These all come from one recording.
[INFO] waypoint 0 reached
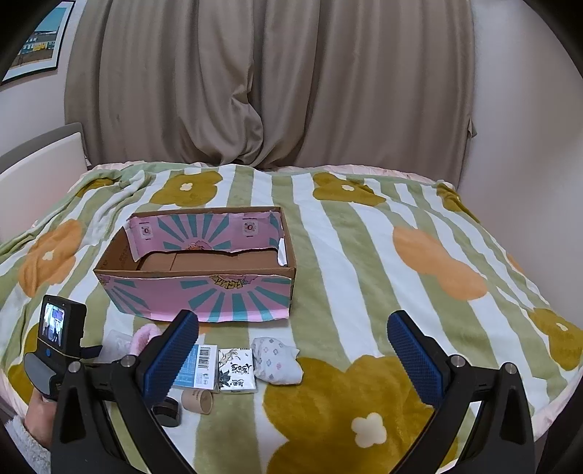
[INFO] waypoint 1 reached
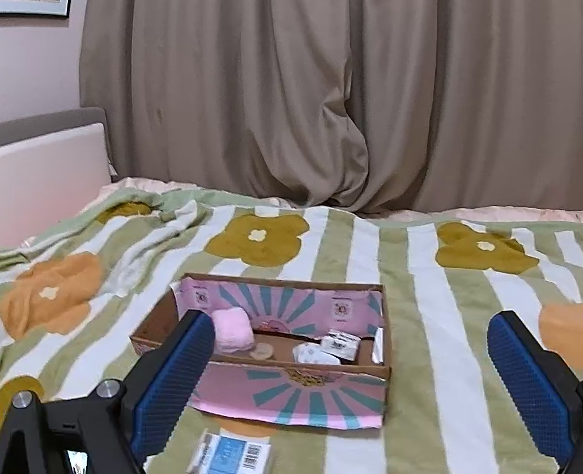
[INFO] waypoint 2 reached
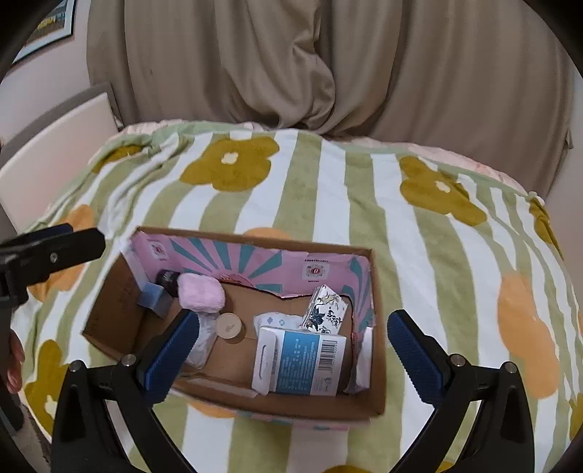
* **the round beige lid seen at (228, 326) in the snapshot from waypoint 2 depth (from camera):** 9.9 in.
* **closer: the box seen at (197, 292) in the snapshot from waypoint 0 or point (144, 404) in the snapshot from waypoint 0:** Point (144, 404) in the snapshot from waypoint 0.
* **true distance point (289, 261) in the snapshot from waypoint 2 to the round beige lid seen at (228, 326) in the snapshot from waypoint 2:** 4.2 in.
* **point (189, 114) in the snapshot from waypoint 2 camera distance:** 29.4 in.
